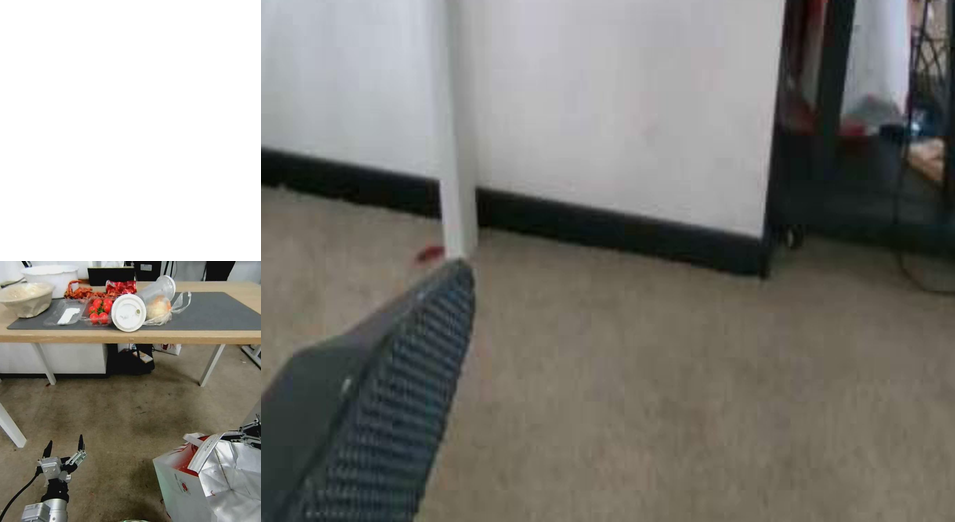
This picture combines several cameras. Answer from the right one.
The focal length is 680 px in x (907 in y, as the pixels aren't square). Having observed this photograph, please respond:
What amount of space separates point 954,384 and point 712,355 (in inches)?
12.03

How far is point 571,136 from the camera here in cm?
97.4

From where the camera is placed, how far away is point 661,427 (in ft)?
2.48

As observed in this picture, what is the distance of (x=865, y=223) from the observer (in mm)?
972

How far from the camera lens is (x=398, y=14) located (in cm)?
97.0

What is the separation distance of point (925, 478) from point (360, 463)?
2.400 feet

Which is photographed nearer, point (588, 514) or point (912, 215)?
point (588, 514)

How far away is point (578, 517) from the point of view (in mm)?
668

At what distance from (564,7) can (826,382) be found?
499 mm

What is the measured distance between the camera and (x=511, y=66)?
95.6 cm

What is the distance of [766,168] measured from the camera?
3.033 ft

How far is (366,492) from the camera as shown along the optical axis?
0.09 m

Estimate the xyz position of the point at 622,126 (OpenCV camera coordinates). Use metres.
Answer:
(0.022, -0.141, 0.951)

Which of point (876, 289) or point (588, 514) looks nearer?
point (588, 514)

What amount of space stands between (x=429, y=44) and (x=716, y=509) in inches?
21.46

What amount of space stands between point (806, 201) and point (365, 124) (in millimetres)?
664

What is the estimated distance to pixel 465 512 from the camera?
2.214ft

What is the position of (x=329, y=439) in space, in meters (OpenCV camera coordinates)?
(-0.033, 0.016, 0.087)

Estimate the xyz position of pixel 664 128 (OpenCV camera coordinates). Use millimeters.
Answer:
(80, -137, 938)

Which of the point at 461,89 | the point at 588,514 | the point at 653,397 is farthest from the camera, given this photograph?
the point at 461,89

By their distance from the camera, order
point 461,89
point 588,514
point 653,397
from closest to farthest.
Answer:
point 588,514 → point 653,397 → point 461,89

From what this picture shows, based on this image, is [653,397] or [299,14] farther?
[299,14]

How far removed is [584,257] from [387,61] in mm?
352
